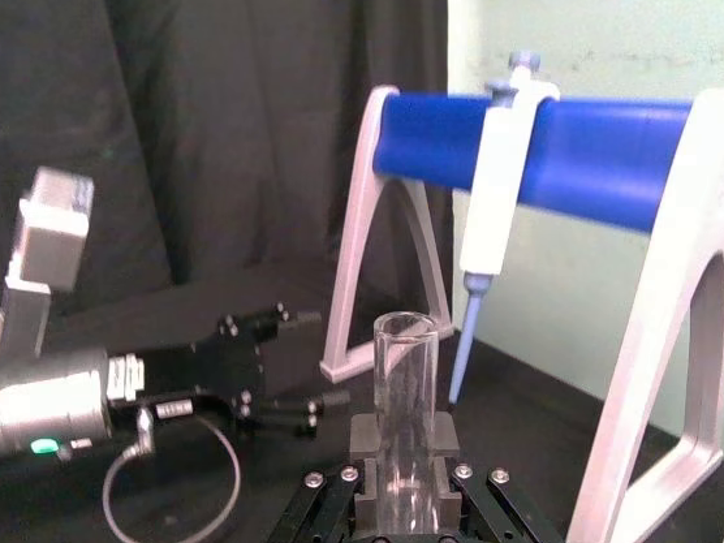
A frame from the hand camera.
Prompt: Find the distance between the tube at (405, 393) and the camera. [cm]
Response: roughly 13.7 cm

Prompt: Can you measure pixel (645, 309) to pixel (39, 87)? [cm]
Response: roughly 64.0 cm

